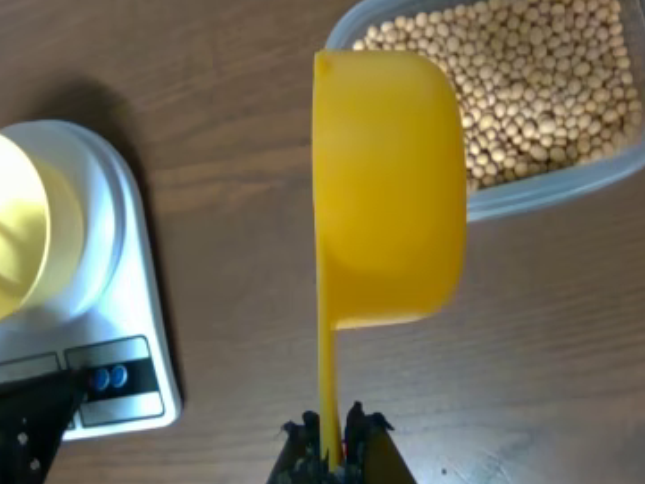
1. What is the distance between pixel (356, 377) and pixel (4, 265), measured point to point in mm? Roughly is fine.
approximately 248 mm
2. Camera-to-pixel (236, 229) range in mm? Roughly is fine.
approximately 382 mm
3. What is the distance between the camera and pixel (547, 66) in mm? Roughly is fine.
approximately 291 mm
